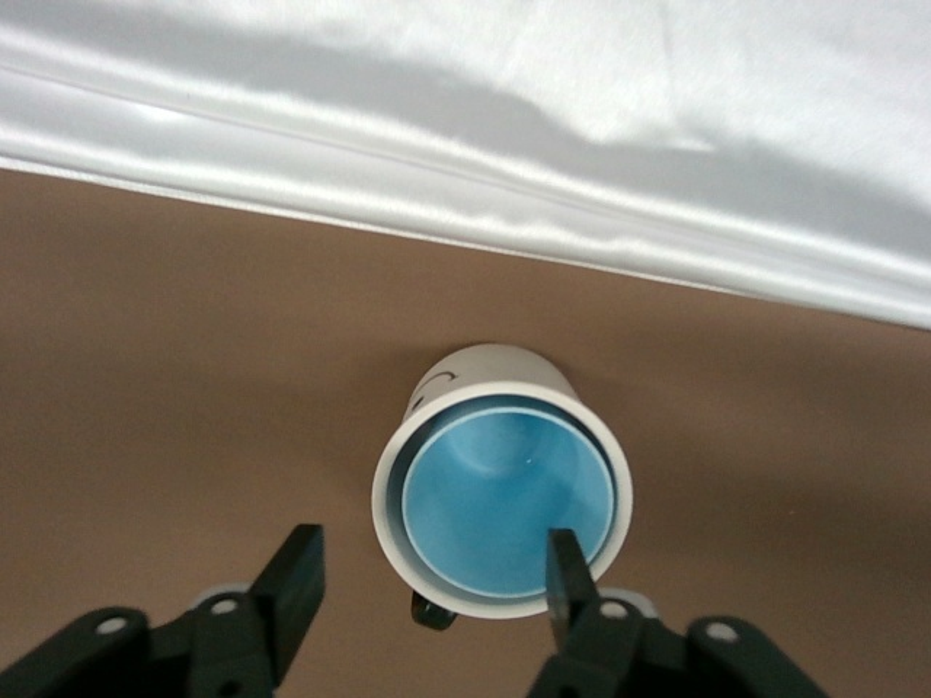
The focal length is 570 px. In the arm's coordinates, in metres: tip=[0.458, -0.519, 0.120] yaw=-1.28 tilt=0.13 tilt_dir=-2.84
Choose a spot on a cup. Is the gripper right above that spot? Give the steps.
Cup: at (496, 458)
Where the gripper would land: (448, 430)
Offset right in the image ≈ 0.024 m
Offset up in the image ≈ -0.015 m
Image right, in the arm's axes = (cos(yaw), sin(yaw)) = (cos(-1.28), sin(-1.28)) = (0.287, -0.958)
Image up, in the arm's axes = (-sin(yaw), cos(yaw)) = (0.958, 0.287)
Move = offset right * image right + offset up * image up = 0.024 * (0.287, -0.958) + (-0.015) * (0.958, 0.287) = (-0.007, -0.027) m
Goal = tip + move = (0.458, -0.519) + (-0.007, -0.027) = (0.451, -0.546) m
Length of the move = sqrt((-0.007)^2 + (-0.027)^2) = 0.028 m
Lined up (within 0.02 m)? 0.028 >= 0.02, so no
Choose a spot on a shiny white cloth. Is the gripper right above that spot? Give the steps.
Shiny white cloth: at (732, 146)
Where the gripper would land: (448, 430)
Offset right in the image ≈ 0.128 m
Offset up in the image ≈ 0.131 m
Image right, in the arm's axes = (cos(yaw), sin(yaw)) = (cos(-1.28), sin(-1.28)) = (0.287, -0.958)
Image up, in the arm's axes = (-sin(yaw), cos(yaw)) = (0.958, 0.287)
Move = offset right * image right + offset up * image up = 0.128 * (0.287, -0.958) + 0.131 * (0.958, 0.287) = (0.162, -0.085) m
Goal = tip + move = (0.458, -0.519) + (0.162, -0.085) = (0.620, -0.604) m
Length of the move = sqrt(0.162^2 + (-0.085)^2) = 0.183 m
Lined up (within 0.02 m)? 0.183 >= 0.02, so no
